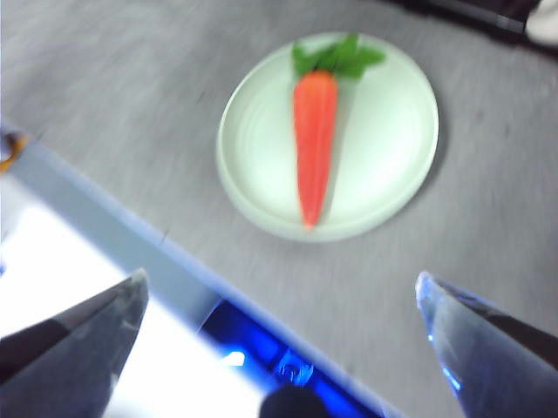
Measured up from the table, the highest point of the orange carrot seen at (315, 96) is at 2.4 cm.
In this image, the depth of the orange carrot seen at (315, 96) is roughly 36.7 cm.
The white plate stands 1.8 cm high.
